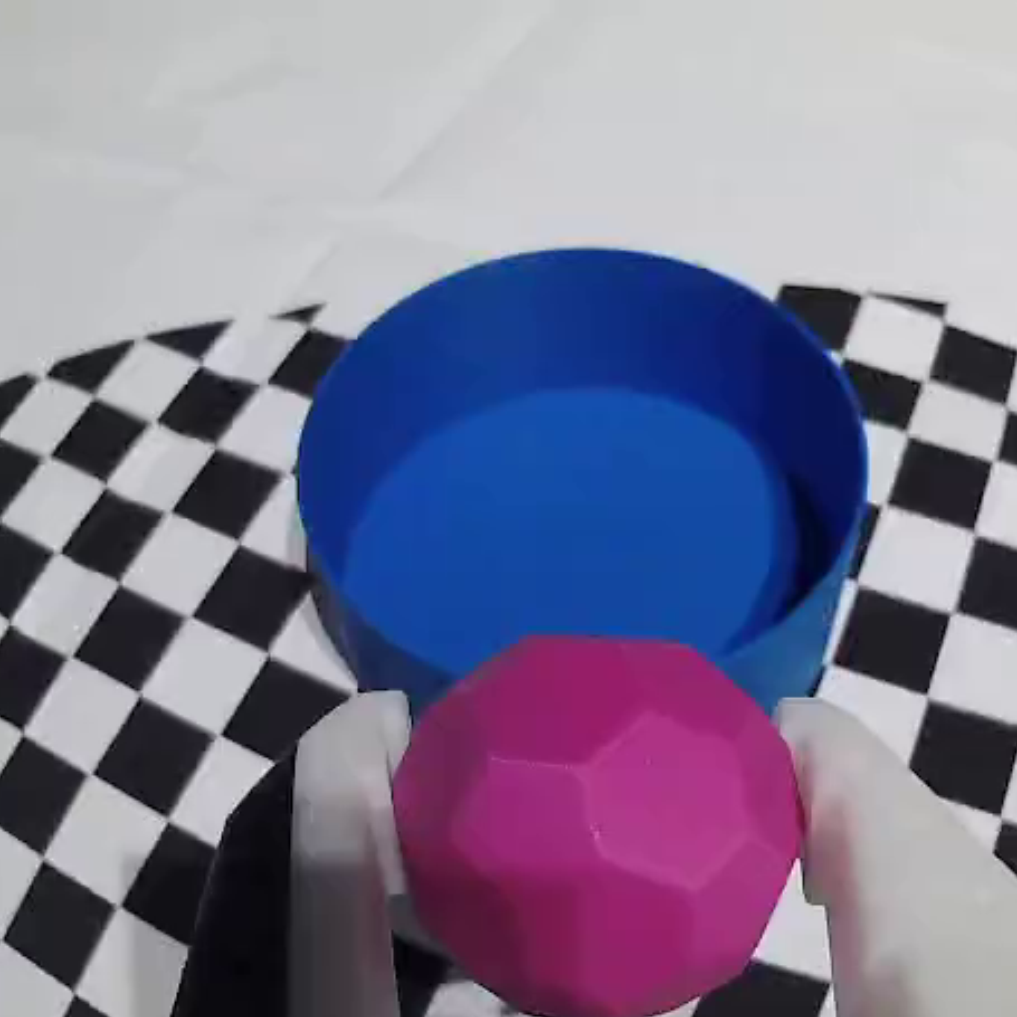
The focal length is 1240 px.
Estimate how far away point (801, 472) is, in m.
0.248
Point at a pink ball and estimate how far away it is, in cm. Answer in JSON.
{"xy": [600, 805], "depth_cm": 9.5}
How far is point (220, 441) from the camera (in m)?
0.262
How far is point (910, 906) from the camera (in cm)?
8.3
